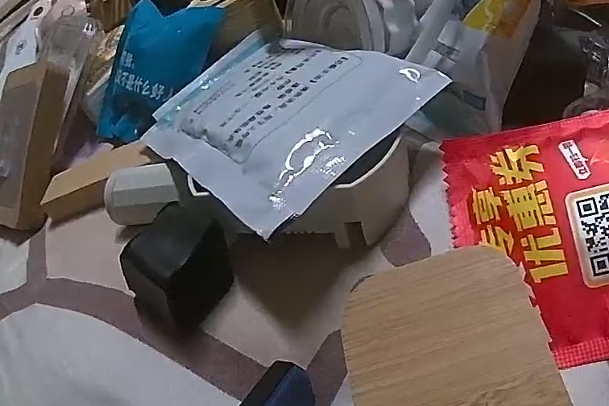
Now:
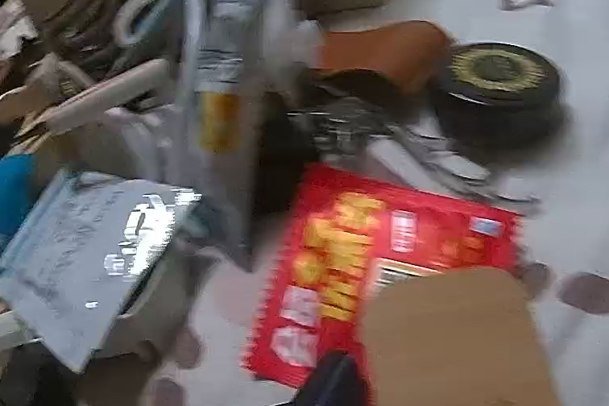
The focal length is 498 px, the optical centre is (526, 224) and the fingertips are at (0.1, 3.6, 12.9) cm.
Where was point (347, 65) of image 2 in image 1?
out of view
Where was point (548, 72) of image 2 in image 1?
out of view
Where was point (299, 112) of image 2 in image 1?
[564, 28]
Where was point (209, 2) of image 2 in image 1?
out of view
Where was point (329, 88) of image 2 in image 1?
[588, 17]
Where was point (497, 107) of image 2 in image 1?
out of view
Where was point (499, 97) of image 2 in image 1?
out of view
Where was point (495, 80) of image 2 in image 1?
out of view
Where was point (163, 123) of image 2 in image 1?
[395, 7]
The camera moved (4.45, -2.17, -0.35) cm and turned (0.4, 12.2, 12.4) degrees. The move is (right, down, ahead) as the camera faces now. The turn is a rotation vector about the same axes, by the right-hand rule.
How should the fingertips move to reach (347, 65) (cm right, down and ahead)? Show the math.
Match in image 1: out of view, so can't triangulate
Depth by eye ≈ 17.4 cm
Right of the camera ≈ -6.8 cm
Down from the camera ≈ -6.0 cm
From the fingertips = (right, down, depth) - fingertips = (-6.8, -6.0, 17.4) - (0.1, 3.6, 12.9) = (-6.9, -9.6, 4.5) cm
Between the fingers? no
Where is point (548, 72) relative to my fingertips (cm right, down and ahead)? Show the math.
Match in image 1: out of view, so can't triangulate
Depth by eye ≈ 17.7 cm
Right of the camera ≈ 0.8 cm
Down from the camera ≈ -5.6 cm
From the fingertips = (right, down, depth) - fingertips = (0.8, -5.6, 17.7) - (0.1, 3.6, 12.9) = (0.7, -9.2, 4.8) cm
Between the fingers? no
